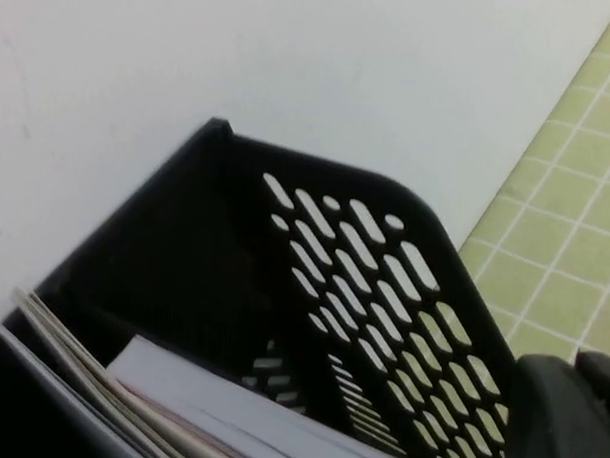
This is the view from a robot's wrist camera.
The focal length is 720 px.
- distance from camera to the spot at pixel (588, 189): 60.0 cm
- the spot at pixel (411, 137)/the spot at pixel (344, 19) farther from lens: The spot at pixel (411, 137)
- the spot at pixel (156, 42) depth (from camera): 24.0 cm
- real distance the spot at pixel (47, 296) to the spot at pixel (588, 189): 49.0 cm
